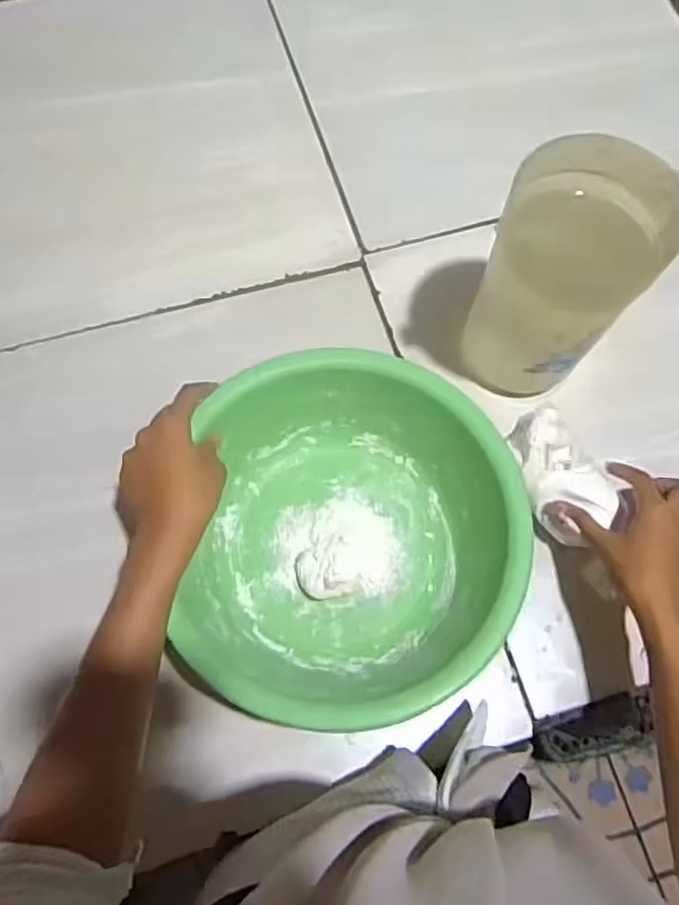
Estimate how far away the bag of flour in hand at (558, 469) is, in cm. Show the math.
Edges: (517, 421), (609, 529)
Real size ≈ 12.9 cm
Apparent size = sqrt((609 - 517)^2 + (529 - 421)^2) = 142 px
Focal length ≈ 660 px
Distance from the camera = focal length * real size / apparent size = 660 * 12.9 / 142 = 60.0 cm
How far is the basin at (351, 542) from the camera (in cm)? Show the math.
Edges: (348, 348), (348, 733)
Real size ≈ 32.9 cm
Apparent size = 733 - 348 = 385 px
Distance from the camera = focal length * real size / apparent size = 660 * 32.9 / 385 = 56.4 cm
